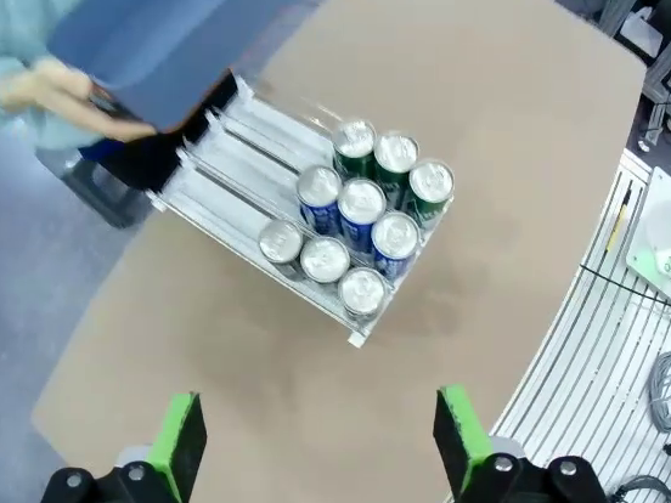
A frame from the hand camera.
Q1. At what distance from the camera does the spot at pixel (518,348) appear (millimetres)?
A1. 571 millimetres

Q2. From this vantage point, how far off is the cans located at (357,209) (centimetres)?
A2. 47.9 centimetres

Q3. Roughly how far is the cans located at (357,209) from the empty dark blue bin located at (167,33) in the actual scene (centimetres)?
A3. 32.3 centimetres

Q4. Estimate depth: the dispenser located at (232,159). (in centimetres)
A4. 65.2 centimetres

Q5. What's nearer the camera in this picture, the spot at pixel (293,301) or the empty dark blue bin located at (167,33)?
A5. the empty dark blue bin located at (167,33)

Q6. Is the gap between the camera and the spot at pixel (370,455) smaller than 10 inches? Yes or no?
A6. no

